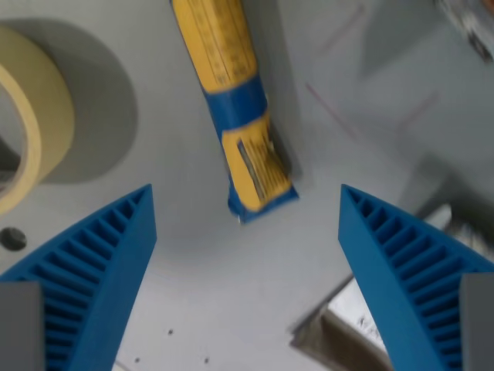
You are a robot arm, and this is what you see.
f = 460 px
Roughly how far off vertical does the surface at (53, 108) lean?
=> 0 degrees
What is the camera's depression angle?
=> 67 degrees
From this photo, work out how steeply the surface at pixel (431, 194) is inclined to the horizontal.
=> 0 degrees
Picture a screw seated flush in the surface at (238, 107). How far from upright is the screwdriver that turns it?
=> 5 degrees
